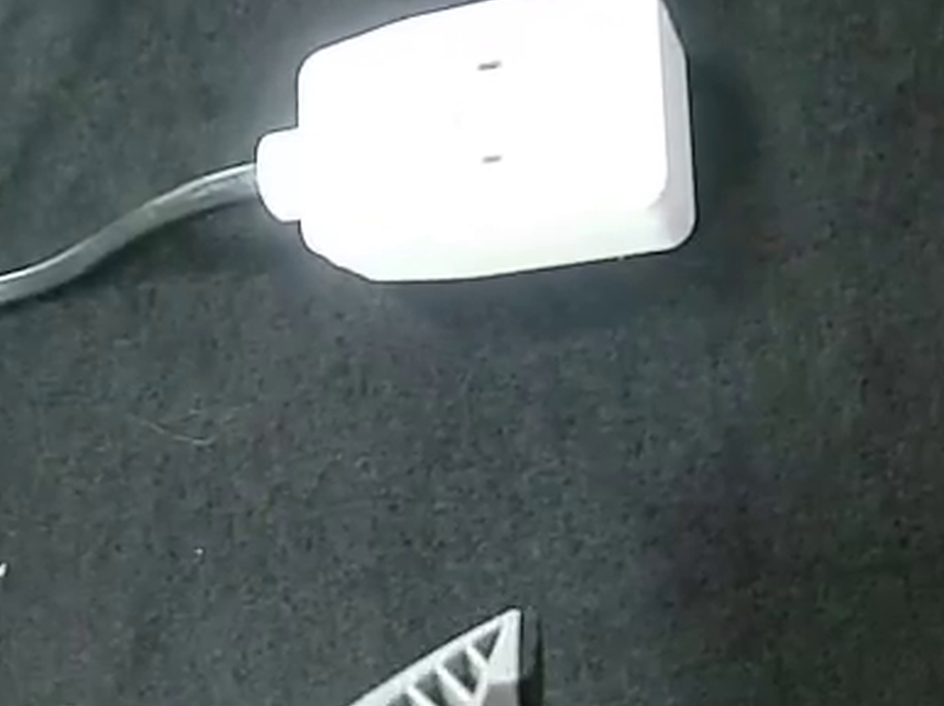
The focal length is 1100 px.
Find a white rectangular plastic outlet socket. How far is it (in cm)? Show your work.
Location: (495, 128)
Edges: (257, 169), (687, 103)
Size in pixels = √((687 − 257)² + (169 − 103)²) = 435 px
Actual size ≈ 5.1 cm
Distance = focal length × actual size / size in pixels = 1100 × 5.1 / 435 = 12.9 cm
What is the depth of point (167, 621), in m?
0.147
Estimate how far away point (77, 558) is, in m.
0.153
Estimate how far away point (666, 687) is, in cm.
12.5
